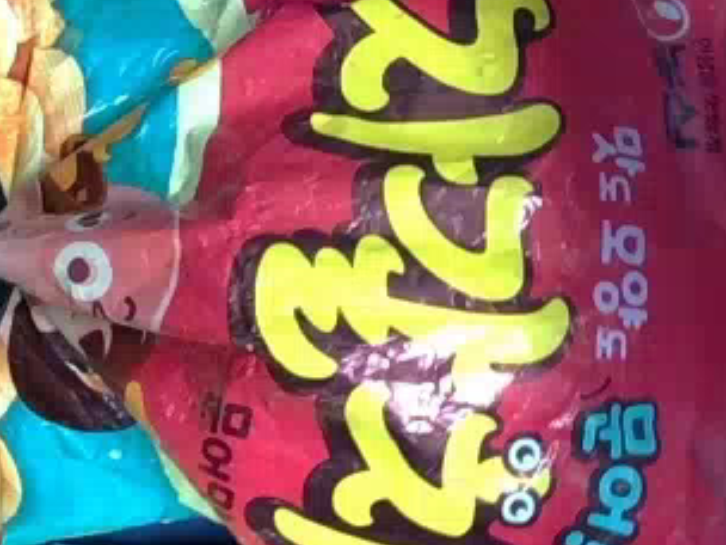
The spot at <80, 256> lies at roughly 13.8 cm from the camera.
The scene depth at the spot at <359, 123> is 15.7 cm.
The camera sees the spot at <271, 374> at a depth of 14.5 cm.
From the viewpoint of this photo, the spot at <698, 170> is 17.1 cm away.
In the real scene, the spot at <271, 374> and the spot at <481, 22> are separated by 7.1 cm, point to point.
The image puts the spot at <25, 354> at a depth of 17.7 cm.
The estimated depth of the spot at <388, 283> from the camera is 14.5 cm.
